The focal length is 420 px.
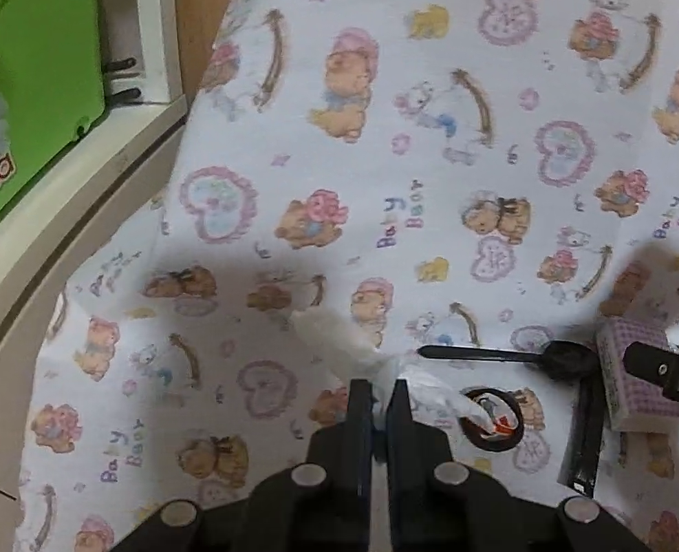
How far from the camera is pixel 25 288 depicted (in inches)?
10.49

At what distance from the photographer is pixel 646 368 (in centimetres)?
17.1

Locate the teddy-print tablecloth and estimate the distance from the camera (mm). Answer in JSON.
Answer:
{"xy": [449, 94], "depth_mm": 169}

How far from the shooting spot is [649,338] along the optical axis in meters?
0.218

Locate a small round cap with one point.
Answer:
[492, 416]

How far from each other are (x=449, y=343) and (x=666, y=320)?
0.169 metres

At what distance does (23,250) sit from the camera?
257mm

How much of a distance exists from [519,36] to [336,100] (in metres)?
0.084

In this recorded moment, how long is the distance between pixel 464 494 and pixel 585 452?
0.177 meters

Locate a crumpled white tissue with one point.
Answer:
(342, 345)

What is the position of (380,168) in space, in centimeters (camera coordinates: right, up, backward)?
(1.8, 4.9, -18.8)

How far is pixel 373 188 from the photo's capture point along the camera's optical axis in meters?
0.194

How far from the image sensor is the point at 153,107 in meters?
0.406

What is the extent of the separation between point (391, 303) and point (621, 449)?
171mm

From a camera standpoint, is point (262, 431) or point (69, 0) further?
point (69, 0)

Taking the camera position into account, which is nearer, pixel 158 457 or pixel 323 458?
pixel 323 458

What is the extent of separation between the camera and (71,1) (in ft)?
0.833

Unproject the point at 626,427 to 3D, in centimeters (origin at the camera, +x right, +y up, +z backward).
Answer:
(17.0, -9.1, -19.8)

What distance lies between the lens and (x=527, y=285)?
0.751 feet

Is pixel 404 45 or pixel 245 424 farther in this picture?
pixel 245 424
